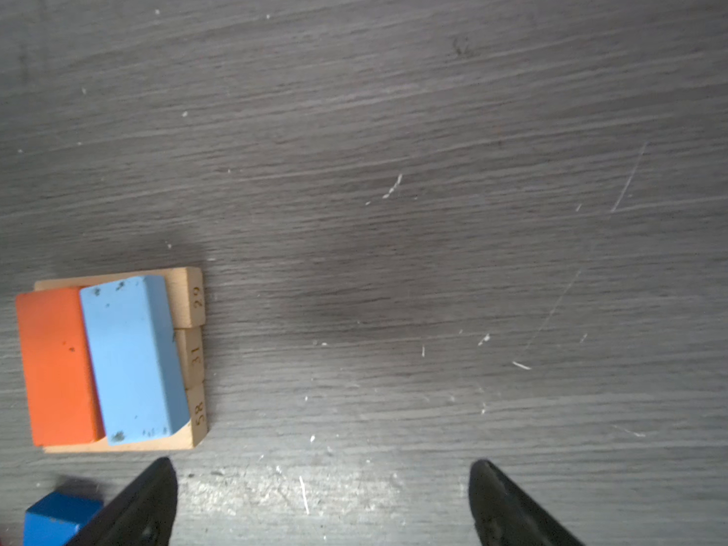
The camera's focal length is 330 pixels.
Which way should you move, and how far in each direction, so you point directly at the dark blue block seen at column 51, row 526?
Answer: left by 12.9 centimeters, down by 7.9 centimeters
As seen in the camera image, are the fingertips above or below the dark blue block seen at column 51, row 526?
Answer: above
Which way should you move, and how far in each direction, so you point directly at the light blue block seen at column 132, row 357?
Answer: left by 7.6 centimeters, up by 0.4 centimeters
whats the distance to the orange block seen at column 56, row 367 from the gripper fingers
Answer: 12.0 centimeters
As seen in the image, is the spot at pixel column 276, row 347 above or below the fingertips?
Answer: above
